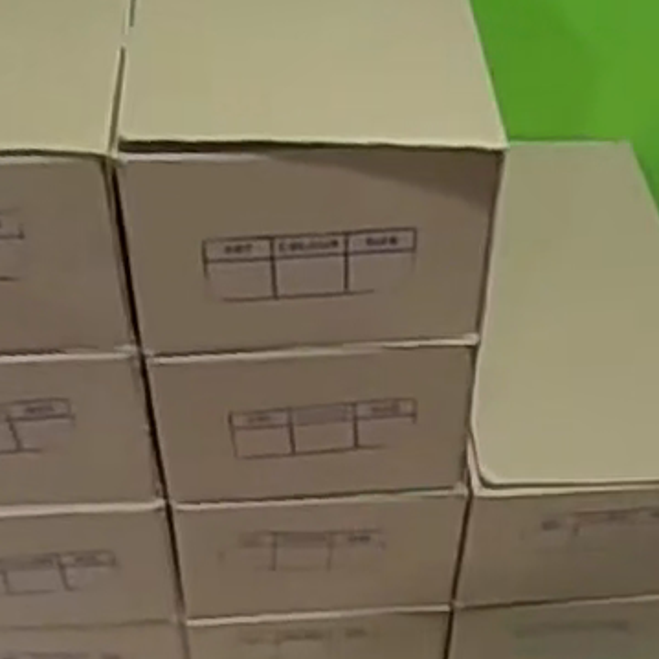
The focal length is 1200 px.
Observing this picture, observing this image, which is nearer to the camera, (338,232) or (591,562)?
(338,232)

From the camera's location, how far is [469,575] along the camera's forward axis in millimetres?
609

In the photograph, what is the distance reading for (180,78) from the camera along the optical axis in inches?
17.43

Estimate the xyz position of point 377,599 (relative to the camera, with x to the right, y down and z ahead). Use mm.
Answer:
(25, 142, 627)

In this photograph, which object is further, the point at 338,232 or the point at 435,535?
the point at 435,535

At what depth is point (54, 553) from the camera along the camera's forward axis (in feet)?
1.893

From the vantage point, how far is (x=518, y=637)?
0.661 m

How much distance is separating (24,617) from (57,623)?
0.017m

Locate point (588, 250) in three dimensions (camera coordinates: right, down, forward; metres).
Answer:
(0.134, -0.041, 0.617)

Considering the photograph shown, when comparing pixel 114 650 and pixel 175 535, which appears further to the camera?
pixel 114 650

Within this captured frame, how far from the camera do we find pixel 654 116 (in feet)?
2.488

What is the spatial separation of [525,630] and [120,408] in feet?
0.920

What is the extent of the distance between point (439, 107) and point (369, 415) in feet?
0.503

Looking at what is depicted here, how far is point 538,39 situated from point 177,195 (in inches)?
14.20

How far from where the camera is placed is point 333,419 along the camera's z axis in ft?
1.715

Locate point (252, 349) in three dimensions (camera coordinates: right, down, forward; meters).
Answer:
(-0.031, 0.008, 0.489)

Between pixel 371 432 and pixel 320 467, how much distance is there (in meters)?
0.031

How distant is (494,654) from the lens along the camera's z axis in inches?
26.49

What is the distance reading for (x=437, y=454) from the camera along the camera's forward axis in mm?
545

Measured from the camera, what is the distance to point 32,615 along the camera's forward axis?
614mm

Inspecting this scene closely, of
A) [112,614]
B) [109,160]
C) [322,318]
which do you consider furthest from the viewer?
[112,614]

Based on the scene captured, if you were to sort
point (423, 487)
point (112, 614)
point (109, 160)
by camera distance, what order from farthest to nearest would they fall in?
1. point (112, 614)
2. point (423, 487)
3. point (109, 160)

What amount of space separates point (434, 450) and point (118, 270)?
171mm
